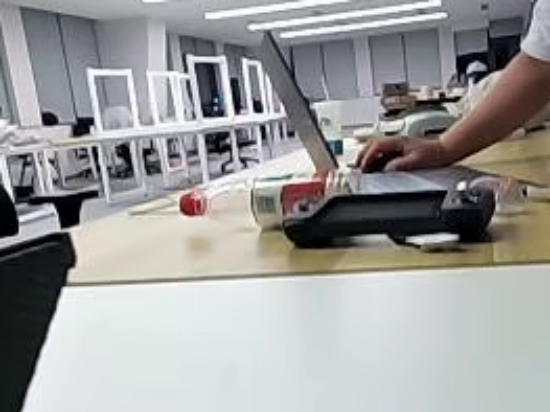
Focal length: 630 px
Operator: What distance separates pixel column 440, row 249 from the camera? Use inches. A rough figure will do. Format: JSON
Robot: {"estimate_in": 21}
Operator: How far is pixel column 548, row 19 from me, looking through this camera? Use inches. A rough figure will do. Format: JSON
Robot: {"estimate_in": 39}
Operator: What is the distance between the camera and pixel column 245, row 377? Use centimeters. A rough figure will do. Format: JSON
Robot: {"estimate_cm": 34}
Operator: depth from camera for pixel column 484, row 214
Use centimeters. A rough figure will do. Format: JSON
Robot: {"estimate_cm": 56}
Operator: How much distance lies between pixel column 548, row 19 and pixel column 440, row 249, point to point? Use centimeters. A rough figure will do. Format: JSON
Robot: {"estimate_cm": 63}
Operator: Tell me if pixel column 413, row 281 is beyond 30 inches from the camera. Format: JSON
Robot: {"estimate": false}
